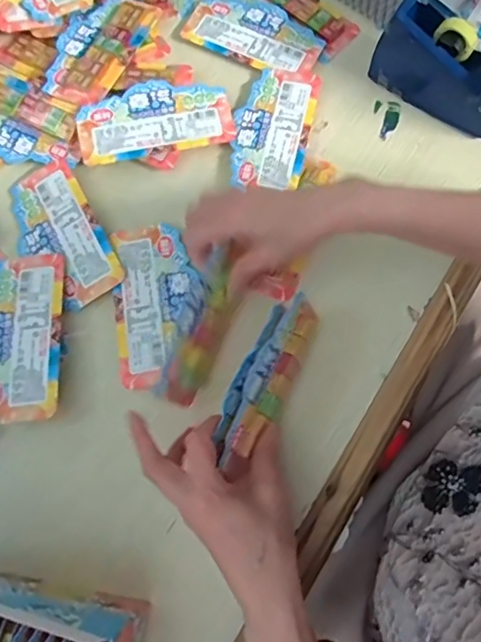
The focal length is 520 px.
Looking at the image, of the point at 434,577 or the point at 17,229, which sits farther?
the point at 17,229

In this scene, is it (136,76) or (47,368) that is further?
(136,76)

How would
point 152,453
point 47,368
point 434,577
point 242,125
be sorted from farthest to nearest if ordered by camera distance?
point 242,125 > point 47,368 > point 152,453 > point 434,577

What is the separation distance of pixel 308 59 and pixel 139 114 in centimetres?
18.4

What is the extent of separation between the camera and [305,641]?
0.334 metres

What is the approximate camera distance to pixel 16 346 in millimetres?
464

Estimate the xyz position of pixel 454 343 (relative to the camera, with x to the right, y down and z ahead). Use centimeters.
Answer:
(21.6, 1.9, 50.8)

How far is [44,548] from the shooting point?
45.0cm

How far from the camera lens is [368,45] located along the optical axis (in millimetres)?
509

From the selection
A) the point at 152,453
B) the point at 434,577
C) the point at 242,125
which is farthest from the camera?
the point at 242,125

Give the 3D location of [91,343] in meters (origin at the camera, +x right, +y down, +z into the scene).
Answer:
(-0.130, 0.016, 0.484)

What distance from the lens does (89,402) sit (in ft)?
1.561

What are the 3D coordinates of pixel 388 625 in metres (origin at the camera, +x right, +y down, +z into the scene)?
(0.100, 0.198, 0.360)

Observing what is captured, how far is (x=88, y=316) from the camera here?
485mm

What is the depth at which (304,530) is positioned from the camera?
0.404 meters

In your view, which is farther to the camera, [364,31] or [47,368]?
[364,31]

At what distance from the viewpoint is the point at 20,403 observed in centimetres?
44.7

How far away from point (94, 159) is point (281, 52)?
0.729 feet

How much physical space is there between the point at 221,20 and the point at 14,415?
43.5 cm

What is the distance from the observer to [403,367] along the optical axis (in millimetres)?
446

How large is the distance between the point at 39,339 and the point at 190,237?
0.525ft

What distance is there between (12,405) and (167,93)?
1.037 feet

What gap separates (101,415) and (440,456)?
0.286 m
